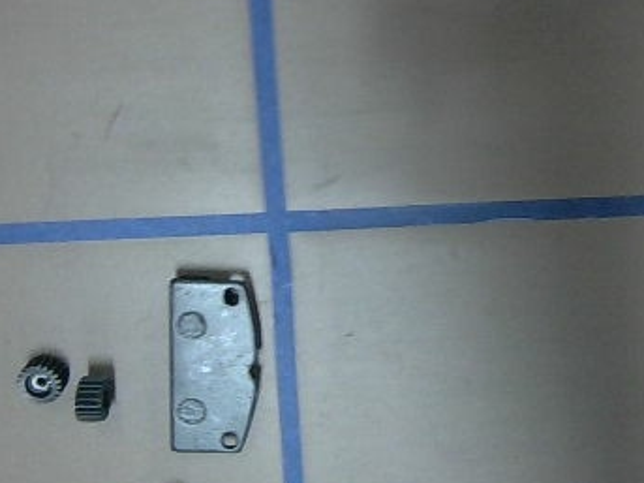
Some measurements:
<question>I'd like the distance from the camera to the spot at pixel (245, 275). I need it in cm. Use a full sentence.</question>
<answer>Looking through the camera, the spot at pixel (245, 275) is about 41.9 cm away.</answer>
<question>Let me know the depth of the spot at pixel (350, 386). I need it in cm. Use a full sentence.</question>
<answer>The range from the camera to the spot at pixel (350, 386) is 43.3 cm.</answer>
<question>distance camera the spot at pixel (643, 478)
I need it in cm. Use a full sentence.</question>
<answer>The spot at pixel (643, 478) is at a depth of 44.1 cm.</answer>
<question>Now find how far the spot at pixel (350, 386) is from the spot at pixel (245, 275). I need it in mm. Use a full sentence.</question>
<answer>In the real scene, the spot at pixel (245, 275) and the spot at pixel (350, 386) are separated by 76 mm, point to point.</answer>
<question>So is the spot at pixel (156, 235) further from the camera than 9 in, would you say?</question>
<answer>Yes.</answer>
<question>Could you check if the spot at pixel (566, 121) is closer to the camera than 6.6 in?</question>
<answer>No.</answer>
